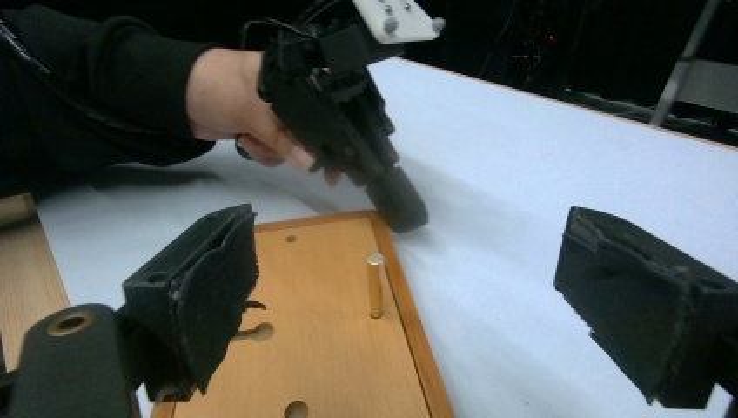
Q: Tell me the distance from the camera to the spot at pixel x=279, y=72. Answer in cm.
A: 20.2 centimeters.
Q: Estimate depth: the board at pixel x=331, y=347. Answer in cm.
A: 20.2 centimeters.
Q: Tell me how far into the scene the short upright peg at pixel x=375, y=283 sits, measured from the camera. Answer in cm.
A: 20.0 centimeters.
